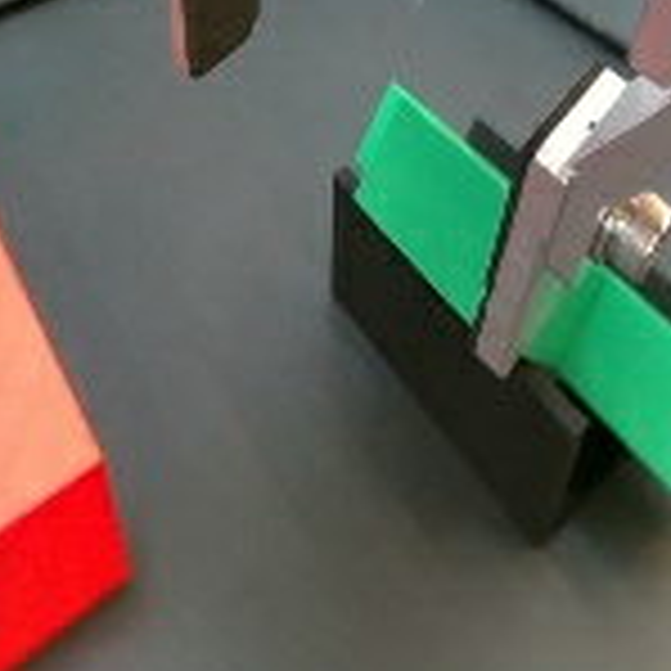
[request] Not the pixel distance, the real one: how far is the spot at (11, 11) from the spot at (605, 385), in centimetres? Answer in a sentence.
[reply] Going straight from the spot at (11, 11) to the spot at (605, 385) covers 40.1 centimetres.
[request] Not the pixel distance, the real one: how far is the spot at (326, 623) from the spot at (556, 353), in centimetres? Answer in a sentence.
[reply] Going straight from the spot at (326, 623) to the spot at (556, 353) covers 10.3 centimetres.
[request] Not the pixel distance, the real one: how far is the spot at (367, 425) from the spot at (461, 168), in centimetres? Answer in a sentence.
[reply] Going straight from the spot at (367, 425) to the spot at (461, 168) covers 9.4 centimetres.
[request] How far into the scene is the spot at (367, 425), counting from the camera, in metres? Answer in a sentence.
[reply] From where the picture was taken, the spot at (367, 425) is about 0.276 metres away.
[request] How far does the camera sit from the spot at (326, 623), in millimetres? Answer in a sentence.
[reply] In camera coordinates, the spot at (326, 623) has a depth of 233 millimetres.
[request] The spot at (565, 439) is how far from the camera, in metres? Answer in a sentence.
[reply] The spot at (565, 439) is at a depth of 0.220 metres.
